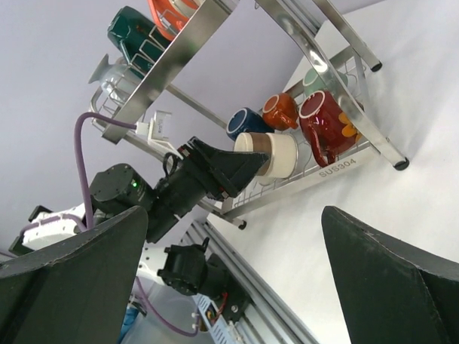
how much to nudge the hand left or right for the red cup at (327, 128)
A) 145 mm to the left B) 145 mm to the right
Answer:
B)
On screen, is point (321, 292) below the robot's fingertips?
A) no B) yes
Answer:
B)
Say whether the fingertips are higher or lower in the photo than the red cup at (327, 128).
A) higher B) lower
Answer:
B)
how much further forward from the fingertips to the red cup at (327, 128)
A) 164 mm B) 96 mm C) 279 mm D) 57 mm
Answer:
C)
